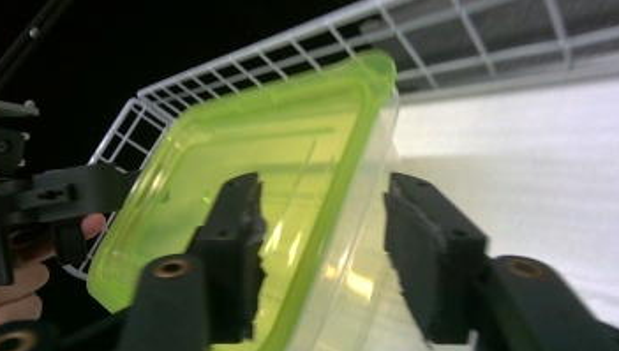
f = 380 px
Depth reading at the surface at <591, 136>?
Answer:
12.2 centimetres
Depth reading at the surface at <20, 297>?
Answer:
20.9 centimetres
Depth reading at the surface at <484, 92>?
Answer:
15.7 centimetres
Depth reading at the surface at <335, 184>?
Answer:
10.9 centimetres
